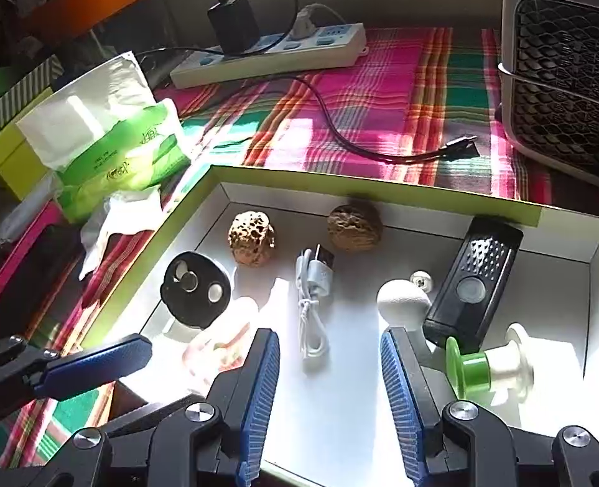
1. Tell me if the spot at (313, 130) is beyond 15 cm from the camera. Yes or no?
Yes.
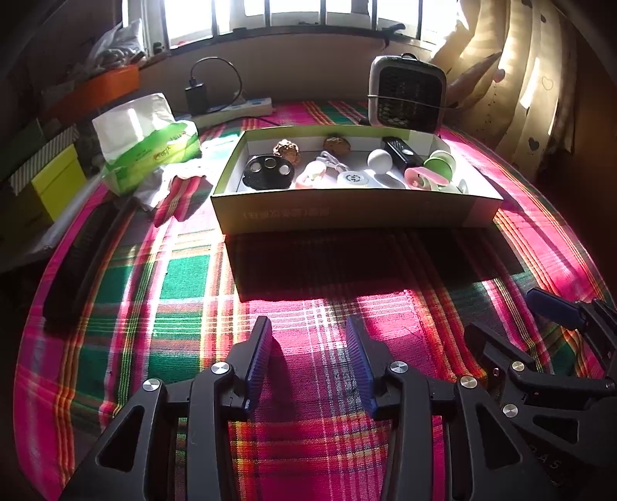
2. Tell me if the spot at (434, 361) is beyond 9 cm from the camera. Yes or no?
Yes.
